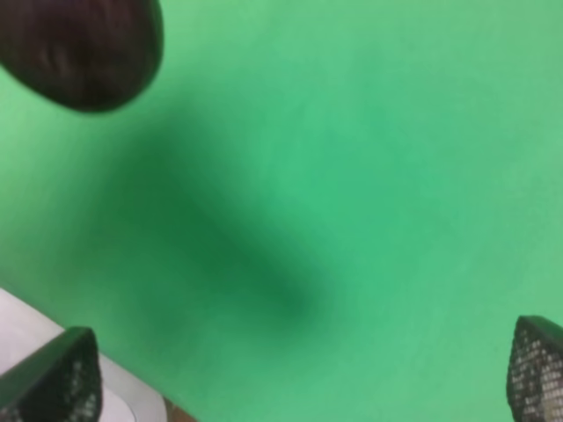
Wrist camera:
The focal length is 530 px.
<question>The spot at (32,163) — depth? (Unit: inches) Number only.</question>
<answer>13.4</answer>
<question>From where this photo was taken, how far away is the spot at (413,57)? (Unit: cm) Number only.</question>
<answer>35.2</answer>
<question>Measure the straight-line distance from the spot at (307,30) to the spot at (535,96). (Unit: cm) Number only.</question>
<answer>15.7</answer>
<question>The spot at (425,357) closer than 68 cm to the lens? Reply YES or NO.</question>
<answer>YES</answer>
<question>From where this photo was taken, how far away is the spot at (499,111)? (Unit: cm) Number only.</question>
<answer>35.6</answer>
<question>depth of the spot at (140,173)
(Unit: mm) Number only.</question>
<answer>343</answer>
